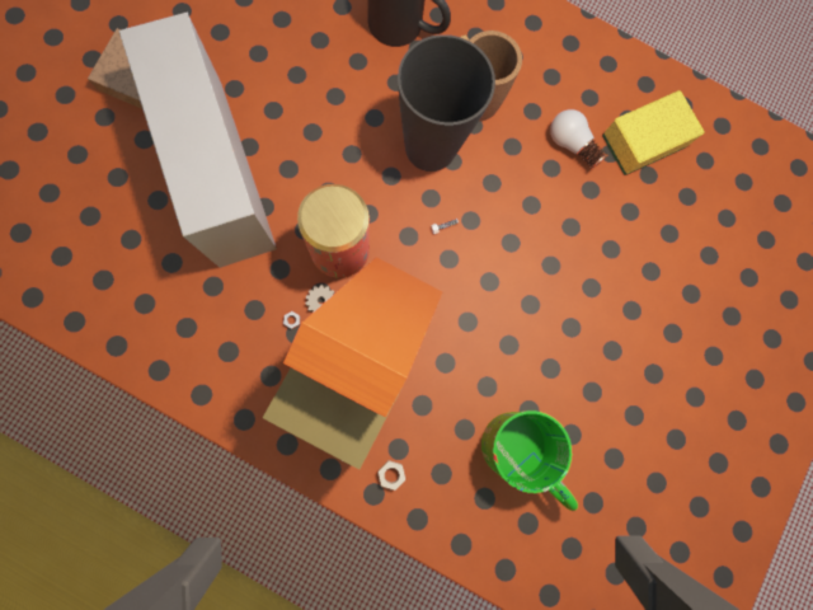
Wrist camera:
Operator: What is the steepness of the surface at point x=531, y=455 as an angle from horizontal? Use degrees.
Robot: 0
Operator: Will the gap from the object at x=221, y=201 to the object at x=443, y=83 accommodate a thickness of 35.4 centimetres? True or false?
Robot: False
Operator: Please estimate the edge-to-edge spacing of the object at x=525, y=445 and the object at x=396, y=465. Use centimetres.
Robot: 8.8
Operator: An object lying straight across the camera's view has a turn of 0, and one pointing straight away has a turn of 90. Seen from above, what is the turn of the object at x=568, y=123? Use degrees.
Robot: 50
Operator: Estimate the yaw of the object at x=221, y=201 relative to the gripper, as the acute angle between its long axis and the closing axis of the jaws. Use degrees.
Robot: 71
